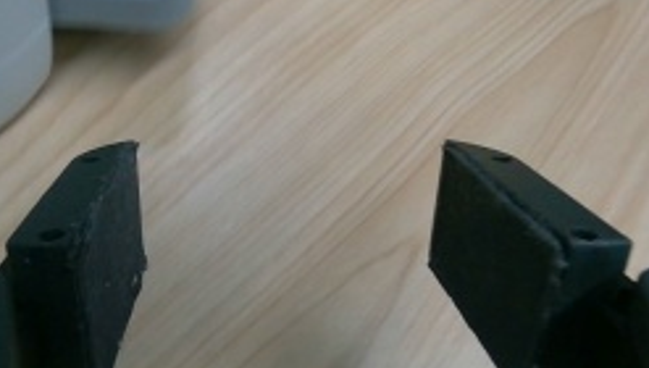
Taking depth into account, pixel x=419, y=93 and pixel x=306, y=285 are 7.6 cm apart.
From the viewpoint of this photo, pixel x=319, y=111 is 16.4 cm away.
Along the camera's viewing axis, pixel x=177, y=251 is 12.8 cm out.
